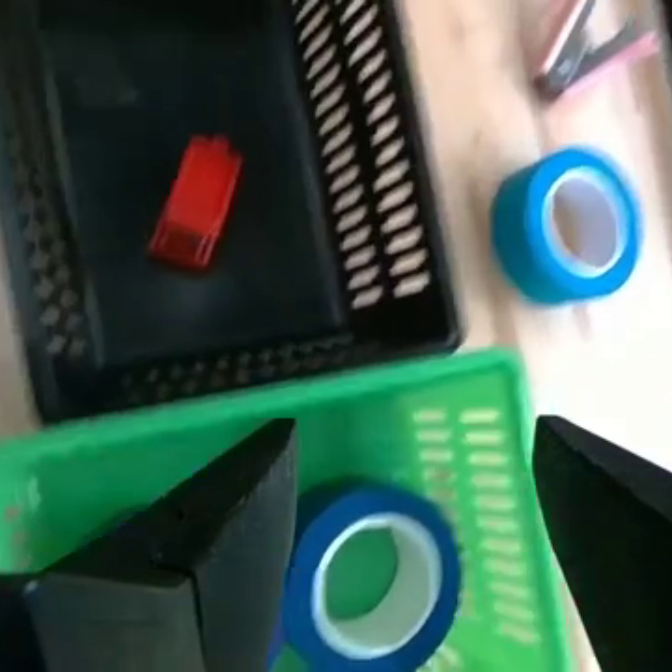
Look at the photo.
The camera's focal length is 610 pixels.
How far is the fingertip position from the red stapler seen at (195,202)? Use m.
~0.108 m.
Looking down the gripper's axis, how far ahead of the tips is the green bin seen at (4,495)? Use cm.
~3.3 cm.
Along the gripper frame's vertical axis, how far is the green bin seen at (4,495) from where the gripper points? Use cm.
Down 3.5 cm.
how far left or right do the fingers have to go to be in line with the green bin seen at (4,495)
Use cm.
Left 10.3 cm.
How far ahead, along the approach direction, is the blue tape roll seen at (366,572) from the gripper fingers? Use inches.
~2.9 in.
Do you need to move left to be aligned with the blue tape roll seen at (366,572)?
Yep.
